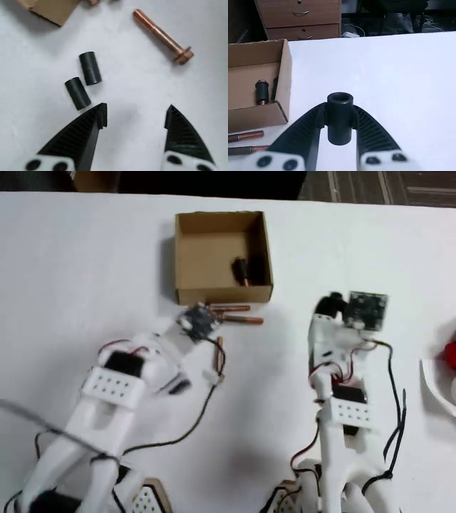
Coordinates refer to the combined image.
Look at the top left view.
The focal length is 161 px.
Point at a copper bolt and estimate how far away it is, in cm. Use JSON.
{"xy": [162, 36], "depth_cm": 14.9}
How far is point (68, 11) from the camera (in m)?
0.175
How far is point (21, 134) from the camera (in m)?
0.207
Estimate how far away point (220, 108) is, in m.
0.151
